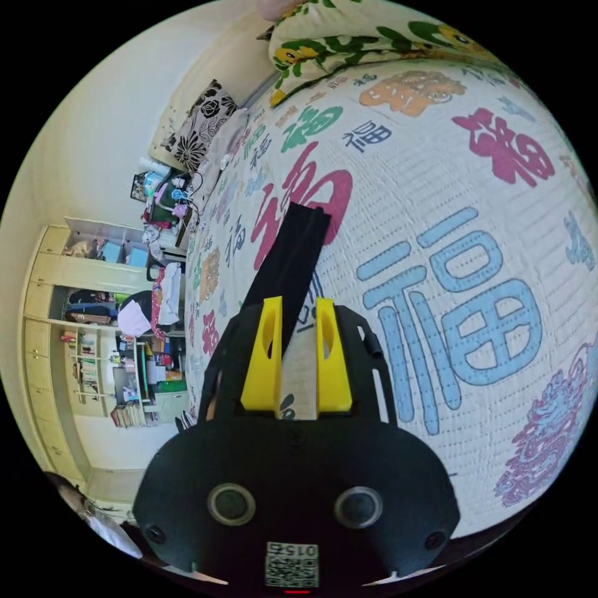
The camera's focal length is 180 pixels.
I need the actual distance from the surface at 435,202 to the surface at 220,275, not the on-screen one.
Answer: 48.9 cm
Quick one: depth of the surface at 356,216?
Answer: 17.9 cm
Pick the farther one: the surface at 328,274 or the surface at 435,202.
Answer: The surface at 328,274
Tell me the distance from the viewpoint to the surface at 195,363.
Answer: 62.7 cm
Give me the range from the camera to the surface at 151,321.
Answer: 131.3 cm
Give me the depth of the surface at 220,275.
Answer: 45.8 cm
